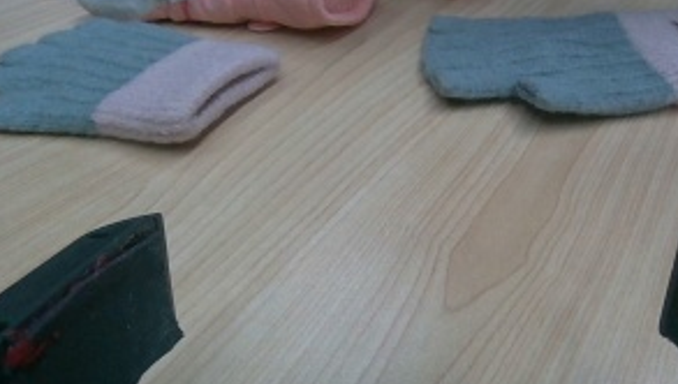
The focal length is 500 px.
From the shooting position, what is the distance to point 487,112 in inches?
9.07

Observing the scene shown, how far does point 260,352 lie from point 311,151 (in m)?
0.098

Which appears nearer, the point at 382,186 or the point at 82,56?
the point at 382,186

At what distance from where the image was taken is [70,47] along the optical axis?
0.965 feet

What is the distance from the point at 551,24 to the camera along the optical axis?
27.8cm

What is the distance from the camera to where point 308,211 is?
0.613ft

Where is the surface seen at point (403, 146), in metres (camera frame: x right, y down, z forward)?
(0.028, -0.019, 0.214)

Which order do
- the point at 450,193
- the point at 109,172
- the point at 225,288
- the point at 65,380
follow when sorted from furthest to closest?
the point at 109,172, the point at 450,193, the point at 225,288, the point at 65,380

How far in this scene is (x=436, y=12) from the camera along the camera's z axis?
12.72 inches

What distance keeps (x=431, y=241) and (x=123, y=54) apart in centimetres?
20.4

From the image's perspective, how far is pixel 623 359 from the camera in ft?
0.426

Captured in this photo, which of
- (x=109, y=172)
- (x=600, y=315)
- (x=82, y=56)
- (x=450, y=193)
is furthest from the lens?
(x=82, y=56)

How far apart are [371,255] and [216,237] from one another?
56 millimetres

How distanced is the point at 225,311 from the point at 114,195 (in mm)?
80

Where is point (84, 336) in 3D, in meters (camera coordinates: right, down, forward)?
(-0.034, 0.019, 0.068)

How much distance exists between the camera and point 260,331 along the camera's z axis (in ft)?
0.485

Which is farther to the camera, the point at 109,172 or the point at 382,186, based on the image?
the point at 109,172

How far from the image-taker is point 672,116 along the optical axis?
0.709ft

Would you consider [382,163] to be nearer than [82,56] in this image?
Yes

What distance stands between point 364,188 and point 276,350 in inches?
2.96

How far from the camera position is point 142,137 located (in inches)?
8.92

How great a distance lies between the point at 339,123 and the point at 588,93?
0.112 metres

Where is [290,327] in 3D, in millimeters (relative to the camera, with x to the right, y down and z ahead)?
(-14, 40, 148)
